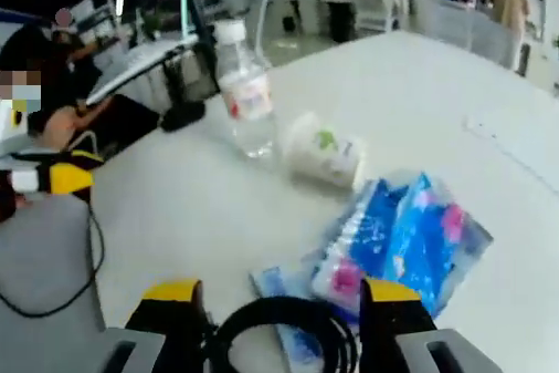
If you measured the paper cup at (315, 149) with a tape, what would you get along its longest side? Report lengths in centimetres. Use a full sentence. The object referred to as the paper cup at (315, 149) is roughly 8.3 centimetres long.
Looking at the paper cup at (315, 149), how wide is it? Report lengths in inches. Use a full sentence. Measured across, the paper cup at (315, 149) comes to 2.1 inches.
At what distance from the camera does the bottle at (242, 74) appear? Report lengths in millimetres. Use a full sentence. The bottle at (242, 74) is at a depth of 236 millimetres.
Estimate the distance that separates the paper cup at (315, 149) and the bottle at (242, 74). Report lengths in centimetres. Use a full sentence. The segment joining the paper cup at (315, 149) and the bottle at (242, 74) has a length of 11.3 centimetres.
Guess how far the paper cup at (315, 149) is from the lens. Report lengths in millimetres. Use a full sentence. The paper cup at (315, 149) sits 232 millimetres from the camera.
